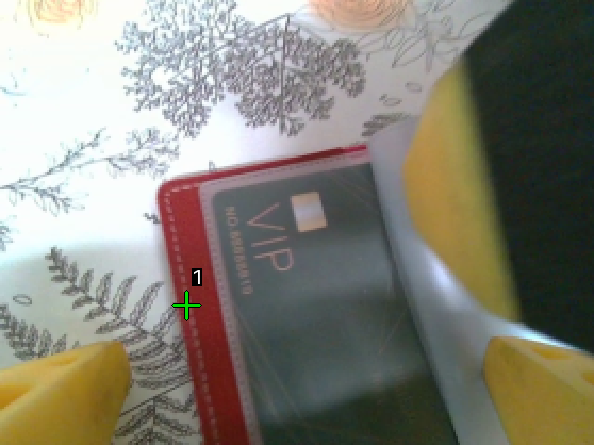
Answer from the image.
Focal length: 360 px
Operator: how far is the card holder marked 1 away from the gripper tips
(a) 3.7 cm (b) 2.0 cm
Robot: a
